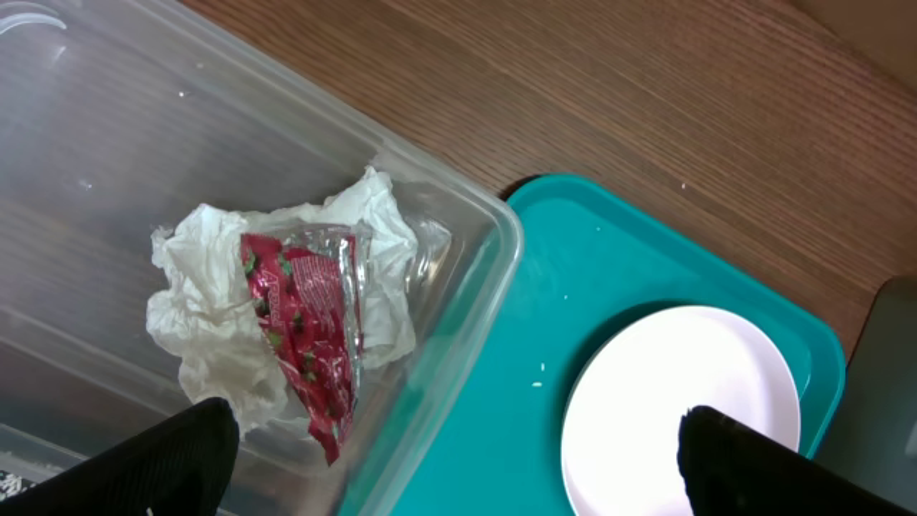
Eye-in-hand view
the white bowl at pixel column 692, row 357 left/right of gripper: right
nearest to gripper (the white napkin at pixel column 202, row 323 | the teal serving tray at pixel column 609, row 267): the white napkin
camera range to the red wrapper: 23.7 centimetres
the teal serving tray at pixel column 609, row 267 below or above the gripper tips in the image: above
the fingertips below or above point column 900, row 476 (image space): above
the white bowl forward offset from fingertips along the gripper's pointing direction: 20.2 centimetres
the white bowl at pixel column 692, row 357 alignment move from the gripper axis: right: 17.0 centimetres / down: 14.1 centimetres
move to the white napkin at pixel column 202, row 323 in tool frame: left: 13.7 centimetres / down: 6.7 centimetres / forward: 13.5 centimetres
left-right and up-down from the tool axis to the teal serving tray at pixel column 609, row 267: right: 10.6 centimetres / down: 7.7 centimetres
